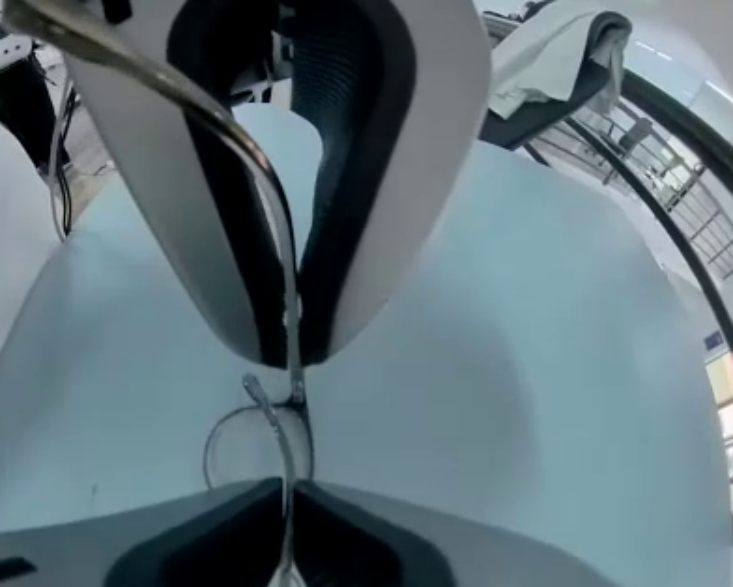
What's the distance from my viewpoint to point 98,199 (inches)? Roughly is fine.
8 in
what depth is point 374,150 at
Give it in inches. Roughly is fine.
3 in
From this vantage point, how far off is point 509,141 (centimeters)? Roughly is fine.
61 cm
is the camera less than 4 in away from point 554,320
no
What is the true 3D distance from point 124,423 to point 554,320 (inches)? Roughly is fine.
12 in
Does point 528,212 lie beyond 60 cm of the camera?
no
